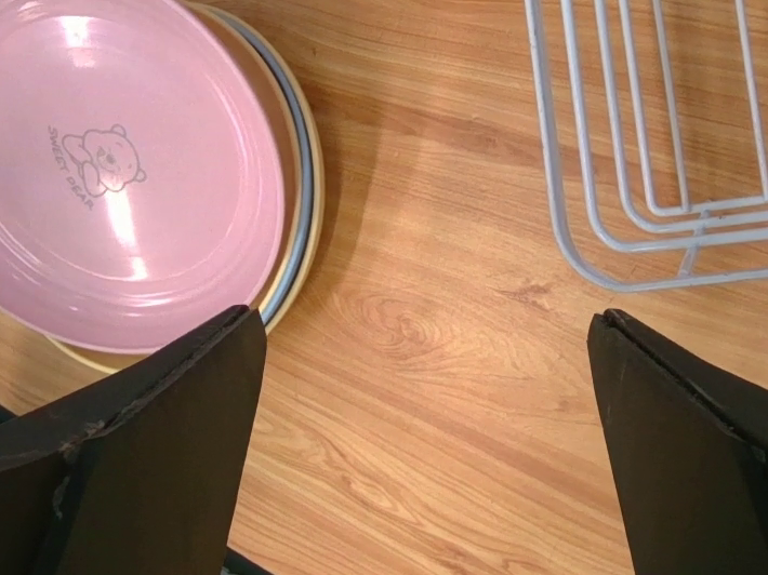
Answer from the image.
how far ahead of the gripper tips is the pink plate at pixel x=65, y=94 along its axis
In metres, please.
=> Estimated 0.185 m.
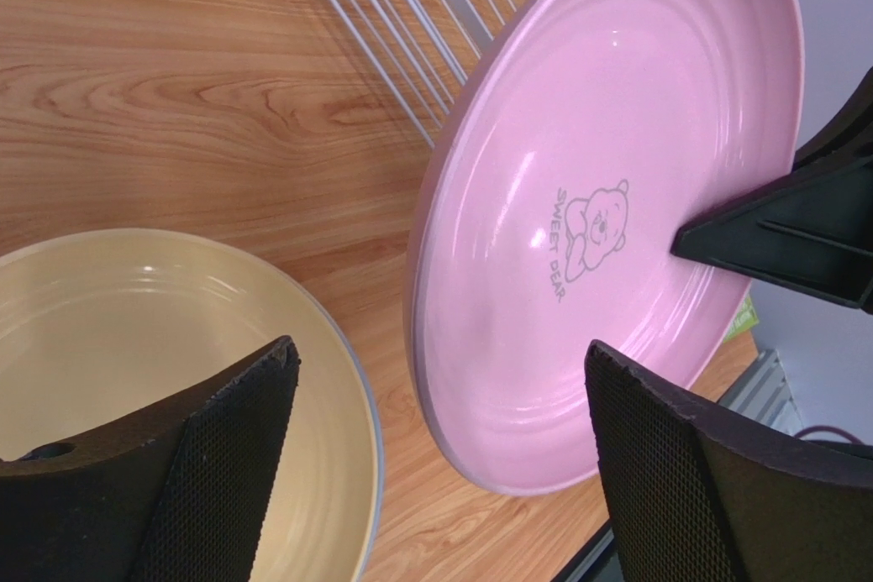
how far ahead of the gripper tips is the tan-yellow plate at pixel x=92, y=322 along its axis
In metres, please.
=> Estimated 0.061 m.
